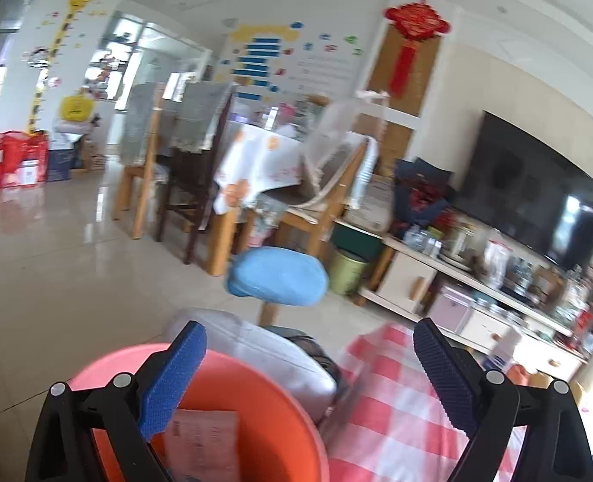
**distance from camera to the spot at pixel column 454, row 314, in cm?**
122.8 cm

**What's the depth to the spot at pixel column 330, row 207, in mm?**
1295 mm

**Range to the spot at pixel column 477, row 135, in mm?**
1321 mm

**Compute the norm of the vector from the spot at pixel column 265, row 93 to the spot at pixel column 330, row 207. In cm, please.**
131.6 cm

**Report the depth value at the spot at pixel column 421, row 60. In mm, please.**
1378 mm

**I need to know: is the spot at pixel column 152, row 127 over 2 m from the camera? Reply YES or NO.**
NO

